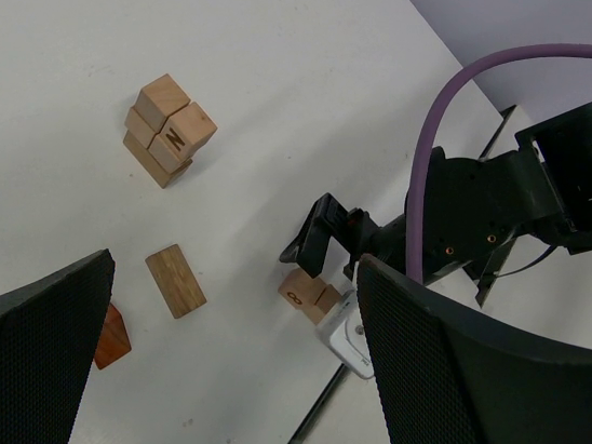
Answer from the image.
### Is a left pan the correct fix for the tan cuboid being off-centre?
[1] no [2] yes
[2]

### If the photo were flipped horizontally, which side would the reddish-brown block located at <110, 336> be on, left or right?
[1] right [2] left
[1]

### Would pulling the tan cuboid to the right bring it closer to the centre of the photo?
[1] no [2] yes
[2]

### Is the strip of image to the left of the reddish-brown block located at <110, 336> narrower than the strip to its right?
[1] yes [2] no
[1]

